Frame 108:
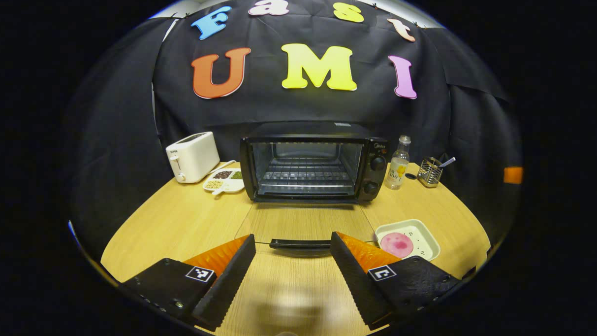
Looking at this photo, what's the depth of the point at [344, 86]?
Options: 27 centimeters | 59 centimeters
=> 59 centimeters
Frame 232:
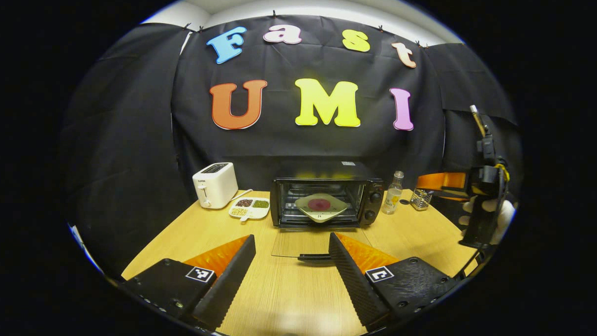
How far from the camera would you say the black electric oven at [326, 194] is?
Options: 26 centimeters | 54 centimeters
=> 54 centimeters
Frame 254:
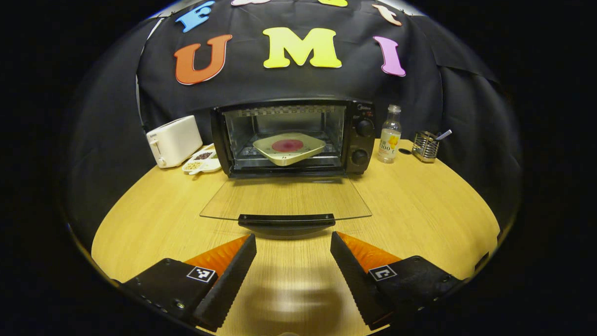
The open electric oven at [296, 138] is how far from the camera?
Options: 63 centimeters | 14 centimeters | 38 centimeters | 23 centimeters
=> 38 centimeters
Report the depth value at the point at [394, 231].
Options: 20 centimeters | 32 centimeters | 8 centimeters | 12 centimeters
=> 20 centimeters
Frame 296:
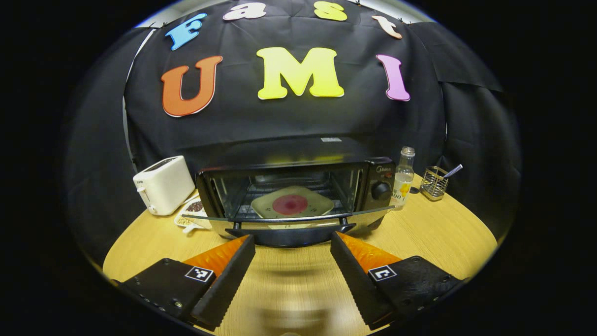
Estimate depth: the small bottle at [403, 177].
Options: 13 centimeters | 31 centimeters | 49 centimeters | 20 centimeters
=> 31 centimeters
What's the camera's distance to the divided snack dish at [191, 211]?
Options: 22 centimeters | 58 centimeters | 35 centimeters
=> 35 centimeters
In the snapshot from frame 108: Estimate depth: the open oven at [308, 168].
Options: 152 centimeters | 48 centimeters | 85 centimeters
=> 48 centimeters
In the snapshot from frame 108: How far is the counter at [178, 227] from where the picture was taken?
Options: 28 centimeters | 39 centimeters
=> 28 centimeters
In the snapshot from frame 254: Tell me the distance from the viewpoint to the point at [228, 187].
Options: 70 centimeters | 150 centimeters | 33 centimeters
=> 33 centimeters
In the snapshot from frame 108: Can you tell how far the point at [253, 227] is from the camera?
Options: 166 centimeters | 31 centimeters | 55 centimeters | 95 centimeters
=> 31 centimeters
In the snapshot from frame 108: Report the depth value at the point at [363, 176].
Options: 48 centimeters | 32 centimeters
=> 32 centimeters
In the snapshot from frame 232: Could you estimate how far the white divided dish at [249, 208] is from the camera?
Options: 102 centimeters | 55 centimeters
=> 55 centimeters
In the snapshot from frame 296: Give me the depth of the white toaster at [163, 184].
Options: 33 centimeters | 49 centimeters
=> 33 centimeters
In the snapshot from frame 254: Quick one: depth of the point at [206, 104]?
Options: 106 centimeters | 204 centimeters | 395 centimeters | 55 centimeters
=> 55 centimeters
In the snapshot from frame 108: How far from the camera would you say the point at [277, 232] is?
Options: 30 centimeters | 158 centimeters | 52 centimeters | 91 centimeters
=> 30 centimeters
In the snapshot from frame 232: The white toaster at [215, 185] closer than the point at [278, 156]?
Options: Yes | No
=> Yes
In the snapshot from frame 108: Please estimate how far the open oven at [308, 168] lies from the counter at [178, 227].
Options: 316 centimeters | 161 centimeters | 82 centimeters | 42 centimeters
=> 42 centimeters
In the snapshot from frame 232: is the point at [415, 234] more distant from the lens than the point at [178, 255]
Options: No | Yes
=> Yes
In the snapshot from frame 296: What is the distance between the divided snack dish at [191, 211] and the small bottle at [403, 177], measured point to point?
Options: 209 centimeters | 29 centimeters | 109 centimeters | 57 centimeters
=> 57 centimeters
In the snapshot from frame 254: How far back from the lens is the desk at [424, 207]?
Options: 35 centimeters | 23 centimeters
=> 23 centimeters
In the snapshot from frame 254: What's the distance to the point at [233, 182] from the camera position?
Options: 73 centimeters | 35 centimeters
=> 35 centimeters
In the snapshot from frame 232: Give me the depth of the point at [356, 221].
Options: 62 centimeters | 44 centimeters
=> 44 centimeters
